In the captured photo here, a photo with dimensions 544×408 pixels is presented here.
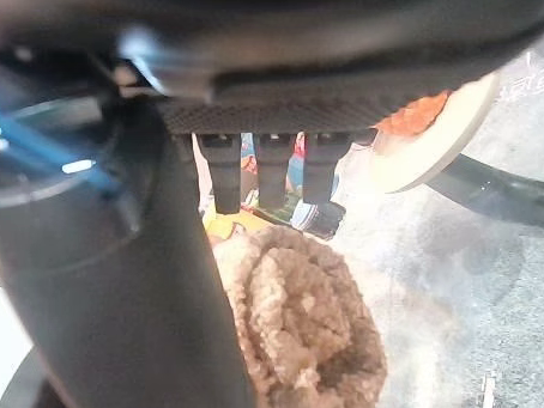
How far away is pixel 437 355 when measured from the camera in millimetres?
297

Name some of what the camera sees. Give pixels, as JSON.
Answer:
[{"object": "cloth", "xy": [307, 339]}]

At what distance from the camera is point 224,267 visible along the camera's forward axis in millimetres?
102

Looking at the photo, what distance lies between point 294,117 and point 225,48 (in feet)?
0.092

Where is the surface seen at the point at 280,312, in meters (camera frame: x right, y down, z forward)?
(0.002, 0.029, 0.095)

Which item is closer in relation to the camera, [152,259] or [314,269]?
[152,259]

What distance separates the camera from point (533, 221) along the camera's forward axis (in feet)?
0.927

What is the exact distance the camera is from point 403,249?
0.406m

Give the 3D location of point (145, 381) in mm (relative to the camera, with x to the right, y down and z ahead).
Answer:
(-25, 35, 68)

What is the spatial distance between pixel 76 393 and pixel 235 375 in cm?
3.3

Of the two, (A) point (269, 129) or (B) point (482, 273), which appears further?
(B) point (482, 273)

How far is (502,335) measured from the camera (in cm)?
25.8

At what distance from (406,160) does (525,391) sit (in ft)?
0.886

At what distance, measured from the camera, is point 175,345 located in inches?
2.64

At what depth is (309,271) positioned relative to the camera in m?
0.104

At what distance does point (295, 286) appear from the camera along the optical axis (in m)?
0.100

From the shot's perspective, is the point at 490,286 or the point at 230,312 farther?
the point at 490,286

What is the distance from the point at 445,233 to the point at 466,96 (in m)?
0.147
